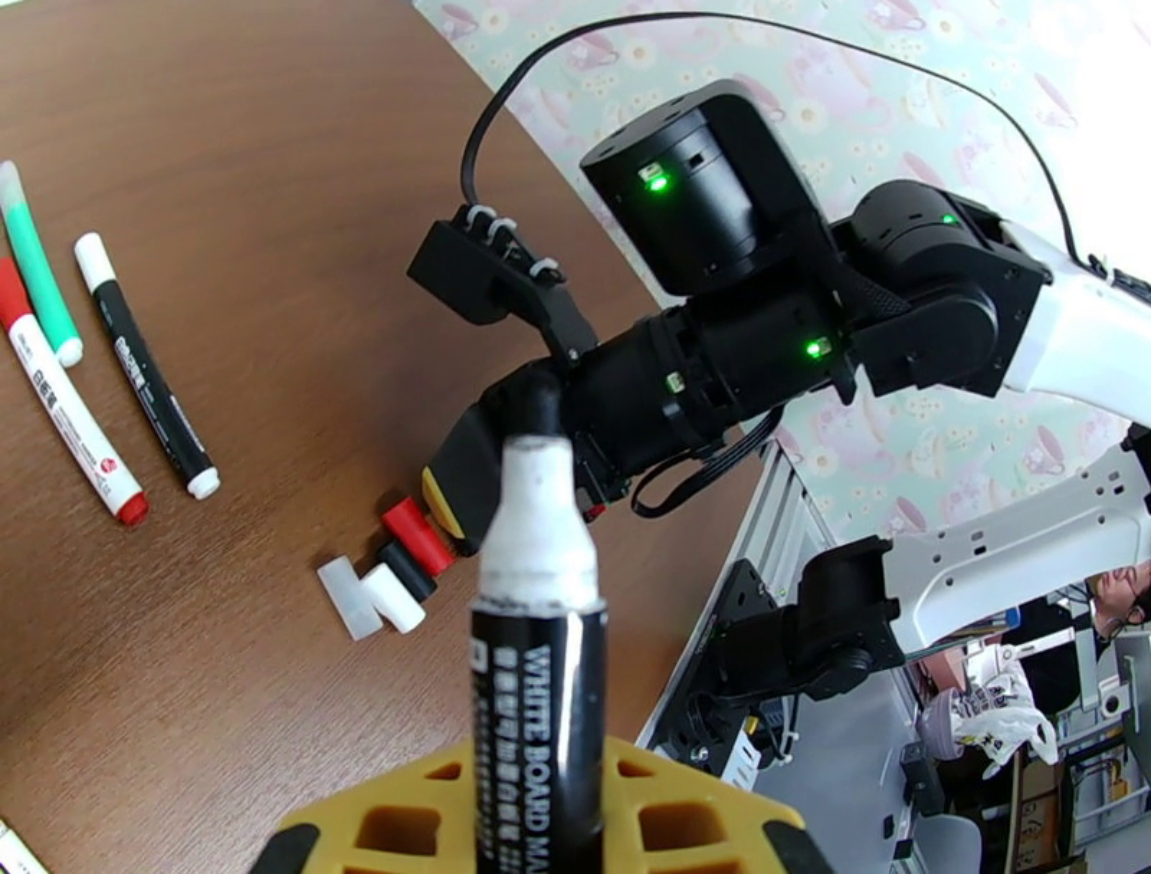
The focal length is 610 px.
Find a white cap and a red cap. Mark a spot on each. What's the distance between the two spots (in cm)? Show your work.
White cap: pixel (381, 584), depth ≈ 25.9 cm
Red cap: pixel (134, 511), depth ≈ 19.4 cm
Difference in the image plane ≈ 9.4 cm
Depth difference = 25.9 − 19.4 = 6.5 cm
Total distance = √(difference in the image plane² + depth difference²) = √(9.4² + 6.5²) = 11.4 cm
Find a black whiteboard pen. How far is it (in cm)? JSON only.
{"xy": [182, 444], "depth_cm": 21.7}
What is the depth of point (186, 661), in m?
0.196
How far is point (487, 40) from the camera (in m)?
0.601
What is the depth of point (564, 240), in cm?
51.6
